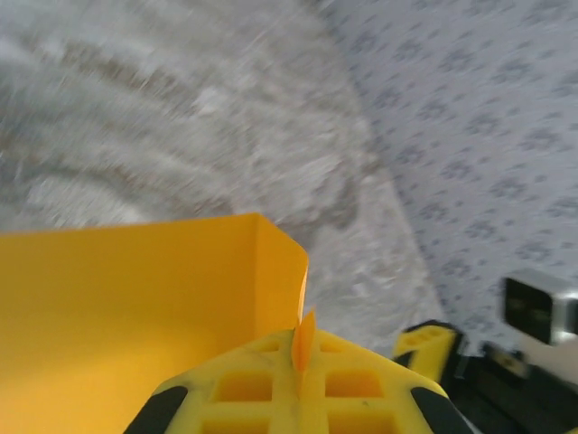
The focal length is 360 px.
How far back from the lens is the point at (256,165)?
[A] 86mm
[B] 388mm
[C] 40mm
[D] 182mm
B
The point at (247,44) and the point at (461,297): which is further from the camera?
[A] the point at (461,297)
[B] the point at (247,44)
A
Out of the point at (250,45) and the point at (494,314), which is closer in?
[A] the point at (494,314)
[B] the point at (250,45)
B
